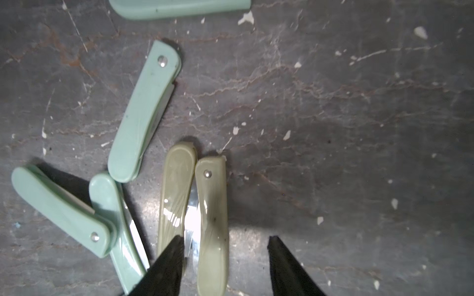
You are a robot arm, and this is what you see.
Query: To center the gripper on the olive knives @ [176, 184], go left or right?
A: left
B: right
Result: A
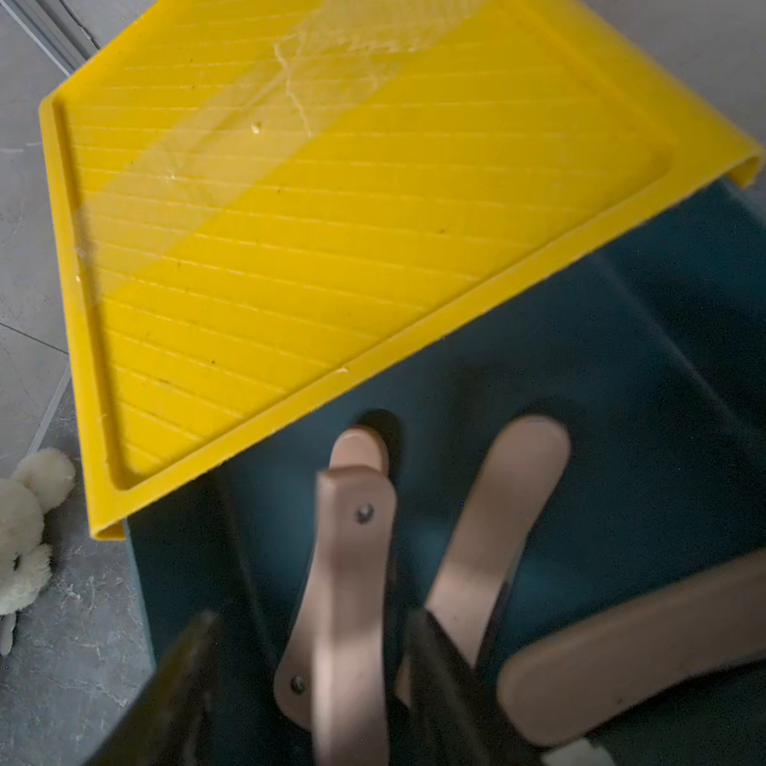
Query: To center the gripper on the blue drawer @ [724, 330], go left or right?
A: right
B: left
Result: A
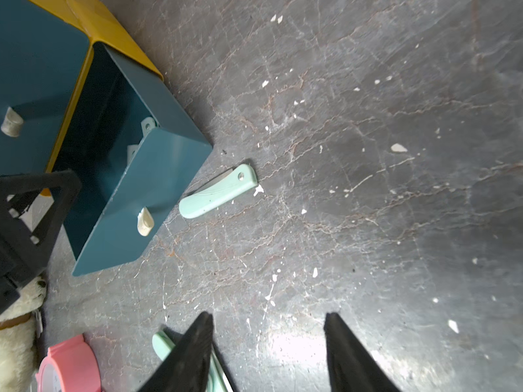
Query: To center the gripper on the floor knife @ [218, 195], go left or right?
A: right
B: left
Result: B
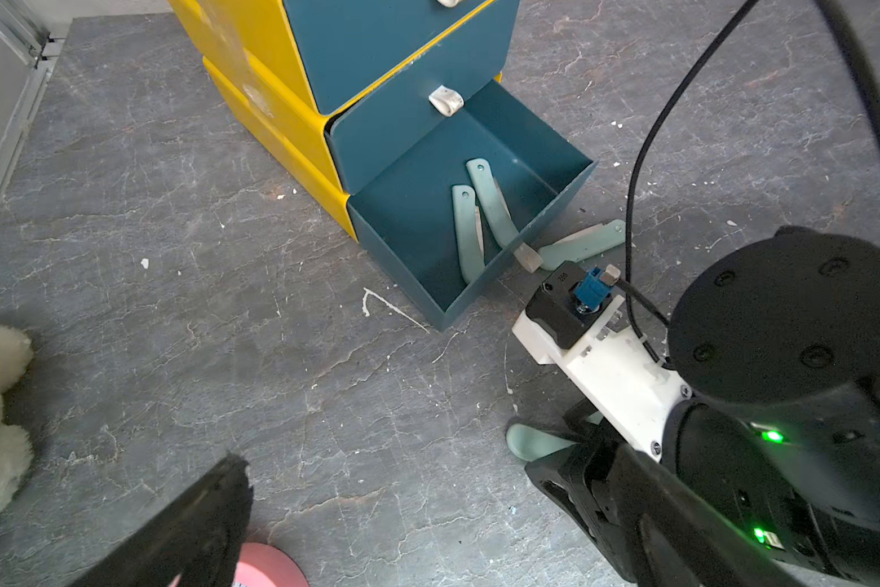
Query: To center the gripper on the open bottom drawer @ [408, 219], go left or right?
A: left
B: right
Result: A
